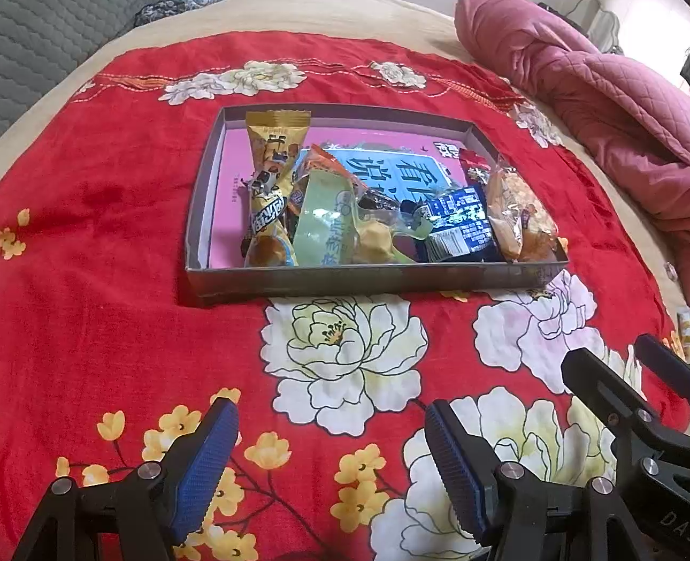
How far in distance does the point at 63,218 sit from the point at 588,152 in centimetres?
90.2

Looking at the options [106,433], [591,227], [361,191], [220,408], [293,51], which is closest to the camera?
[220,408]

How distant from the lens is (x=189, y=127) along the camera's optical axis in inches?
12.33

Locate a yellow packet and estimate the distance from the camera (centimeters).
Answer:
[274,179], 19.3 centimeters

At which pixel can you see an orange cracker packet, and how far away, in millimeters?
(518, 213), 238 millimeters

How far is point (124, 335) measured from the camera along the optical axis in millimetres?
171

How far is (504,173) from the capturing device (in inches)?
10.68

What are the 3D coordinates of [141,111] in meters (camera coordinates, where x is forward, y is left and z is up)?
(0.331, 0.260, 0.231)

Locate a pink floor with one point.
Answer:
[236,191]

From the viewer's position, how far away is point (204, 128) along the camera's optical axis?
1.039ft

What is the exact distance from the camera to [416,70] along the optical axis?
50.6 cm

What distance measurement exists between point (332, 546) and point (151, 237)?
0.800 feet

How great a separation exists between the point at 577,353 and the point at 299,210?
18.9cm

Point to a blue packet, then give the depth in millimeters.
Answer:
(459,224), 230 millimeters

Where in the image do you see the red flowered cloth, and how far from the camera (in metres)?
[74, 272], 0.187 metres

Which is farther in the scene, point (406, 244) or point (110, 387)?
point (406, 244)

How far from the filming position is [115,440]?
0.13 metres

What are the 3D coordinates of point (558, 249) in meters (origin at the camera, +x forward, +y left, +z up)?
(0.257, -0.195, 0.034)

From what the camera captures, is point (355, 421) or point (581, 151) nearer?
point (355, 421)

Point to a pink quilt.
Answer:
[635, 127]

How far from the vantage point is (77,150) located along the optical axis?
27.0 cm

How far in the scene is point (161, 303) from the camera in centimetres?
19.4

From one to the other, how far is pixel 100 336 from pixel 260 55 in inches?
20.01
